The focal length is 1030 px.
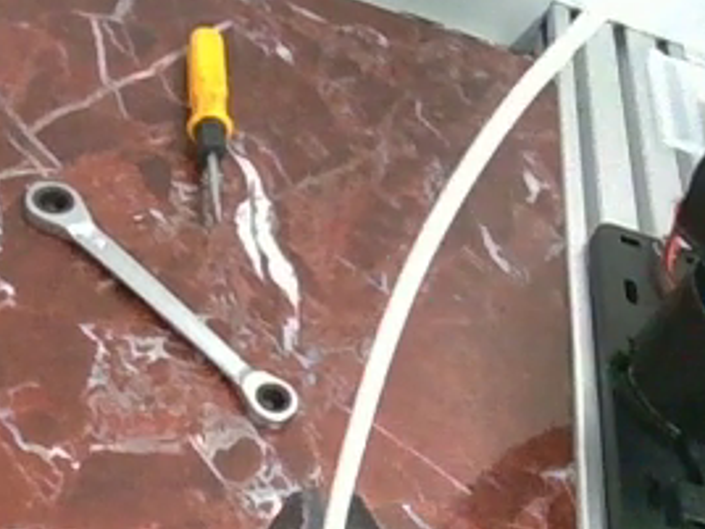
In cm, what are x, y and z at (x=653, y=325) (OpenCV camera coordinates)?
(11.7, 2.4, 40.2)

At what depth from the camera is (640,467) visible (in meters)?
0.386

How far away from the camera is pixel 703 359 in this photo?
0.375 meters

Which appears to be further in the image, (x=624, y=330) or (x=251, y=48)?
(x=251, y=48)

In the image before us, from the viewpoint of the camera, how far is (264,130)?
1.563ft

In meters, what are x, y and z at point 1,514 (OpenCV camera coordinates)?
(-0.108, 0.077, 0.307)

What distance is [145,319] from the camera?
0.379 meters

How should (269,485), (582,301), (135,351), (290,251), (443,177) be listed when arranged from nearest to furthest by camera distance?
1. (269,485)
2. (135,351)
3. (290,251)
4. (582,301)
5. (443,177)

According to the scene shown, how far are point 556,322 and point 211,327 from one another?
15.4cm

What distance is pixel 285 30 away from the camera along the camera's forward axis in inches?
21.16

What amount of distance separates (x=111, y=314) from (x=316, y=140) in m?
0.149

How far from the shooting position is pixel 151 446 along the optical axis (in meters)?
0.341

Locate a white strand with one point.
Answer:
[424, 264]

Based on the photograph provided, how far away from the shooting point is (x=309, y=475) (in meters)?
0.353

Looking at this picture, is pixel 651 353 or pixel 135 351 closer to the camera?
pixel 135 351

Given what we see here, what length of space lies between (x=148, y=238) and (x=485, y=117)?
0.684 ft

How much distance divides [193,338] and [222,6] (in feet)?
0.736

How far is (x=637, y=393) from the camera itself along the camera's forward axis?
403mm
